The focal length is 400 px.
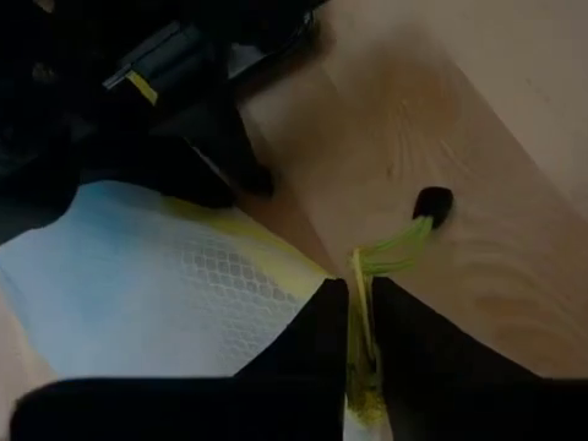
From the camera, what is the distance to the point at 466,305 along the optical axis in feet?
0.46

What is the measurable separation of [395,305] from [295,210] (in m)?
0.11

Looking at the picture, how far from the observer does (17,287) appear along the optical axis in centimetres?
25.8

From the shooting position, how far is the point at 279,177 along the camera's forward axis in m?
0.19

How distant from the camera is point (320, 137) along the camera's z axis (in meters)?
0.18

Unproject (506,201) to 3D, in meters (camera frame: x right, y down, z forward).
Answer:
(0.074, -0.007, 0.133)

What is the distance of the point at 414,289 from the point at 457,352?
0.297ft

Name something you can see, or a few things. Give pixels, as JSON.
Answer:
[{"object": "yellow-green pull cord", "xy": [361, 282]}]

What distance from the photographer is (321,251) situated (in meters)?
0.18

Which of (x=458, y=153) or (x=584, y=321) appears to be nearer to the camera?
(x=584, y=321)

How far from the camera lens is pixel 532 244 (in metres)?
0.13

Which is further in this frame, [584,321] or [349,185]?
[349,185]

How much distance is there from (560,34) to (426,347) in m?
0.12

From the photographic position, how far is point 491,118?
137 mm

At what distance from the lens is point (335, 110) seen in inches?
6.89

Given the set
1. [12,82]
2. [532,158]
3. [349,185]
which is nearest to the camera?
[12,82]

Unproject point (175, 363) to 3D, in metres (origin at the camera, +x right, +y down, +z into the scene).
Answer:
(-0.060, 0.073, 0.204)

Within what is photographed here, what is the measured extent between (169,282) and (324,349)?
0.15m
